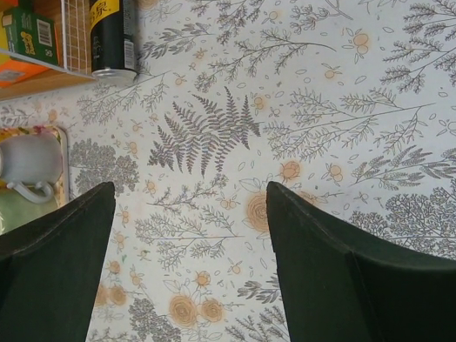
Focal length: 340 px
Query: Reading this image like a line of Arabic text, which would you reach first, the black can near x=111, y=6 or the white mug near x=24, y=159?
Result: the black can
Query: To pass between the white mug near x=24, y=159 and the black can near x=111, y=6 without going around either, which side of the black can near x=111, y=6 should the fingers skim past, right or left?
Result: left
